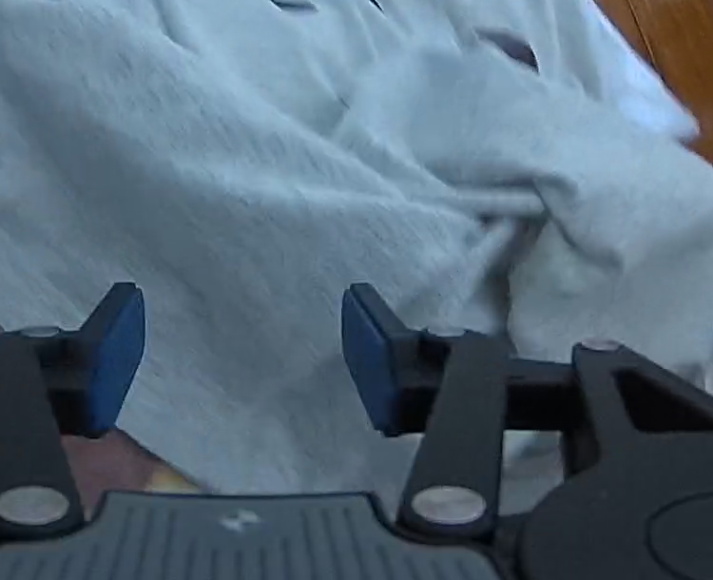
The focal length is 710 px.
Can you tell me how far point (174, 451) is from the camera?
0.767ft

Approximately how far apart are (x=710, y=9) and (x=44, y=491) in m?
1.229

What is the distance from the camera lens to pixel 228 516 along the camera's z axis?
0.066m

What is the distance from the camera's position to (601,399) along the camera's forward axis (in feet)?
0.287

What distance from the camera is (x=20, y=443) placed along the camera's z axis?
0.071 metres

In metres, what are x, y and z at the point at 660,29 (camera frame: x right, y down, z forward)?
(0.377, -0.293, 0.760)

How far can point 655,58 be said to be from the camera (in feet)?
2.298

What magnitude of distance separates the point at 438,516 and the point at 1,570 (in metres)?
0.041

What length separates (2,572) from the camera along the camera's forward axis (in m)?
0.054

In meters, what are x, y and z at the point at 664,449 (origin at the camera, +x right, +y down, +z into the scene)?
(0.036, 0.019, 0.076)

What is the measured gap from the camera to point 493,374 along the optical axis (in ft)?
0.314

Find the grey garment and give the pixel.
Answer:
(191, 81)

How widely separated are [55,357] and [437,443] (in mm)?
54

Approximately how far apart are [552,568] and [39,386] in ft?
0.206

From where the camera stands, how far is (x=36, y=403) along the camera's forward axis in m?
0.078
